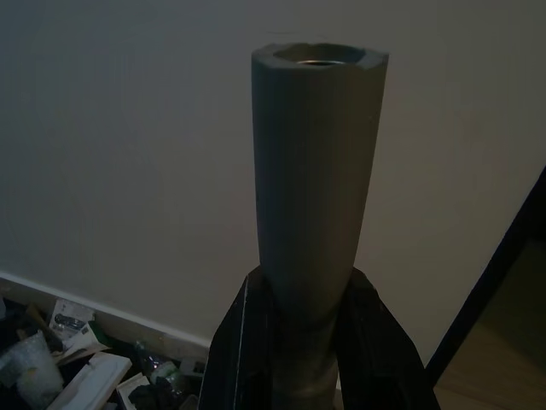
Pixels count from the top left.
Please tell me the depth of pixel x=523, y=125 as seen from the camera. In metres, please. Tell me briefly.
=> I'd estimate 0.437 meters.
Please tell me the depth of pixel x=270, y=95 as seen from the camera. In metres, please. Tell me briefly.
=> I'd estimate 0.061 meters.
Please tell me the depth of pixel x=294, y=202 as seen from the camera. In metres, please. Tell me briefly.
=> I'd estimate 0.067 meters.
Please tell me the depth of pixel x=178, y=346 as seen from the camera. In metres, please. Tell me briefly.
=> I'd estimate 0.762 meters.
